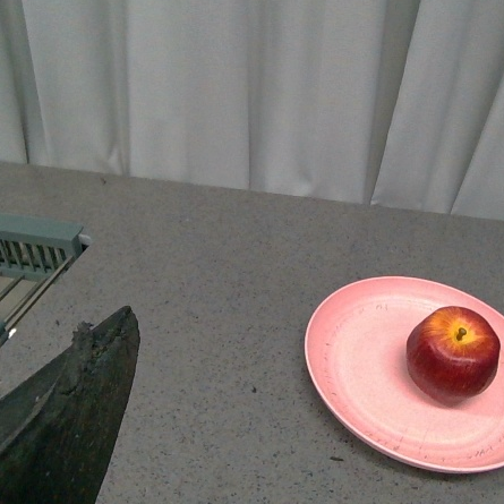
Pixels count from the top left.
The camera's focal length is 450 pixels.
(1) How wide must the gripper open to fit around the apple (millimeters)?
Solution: About 83 millimetres across.
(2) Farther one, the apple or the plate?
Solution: The plate is the more distant one.
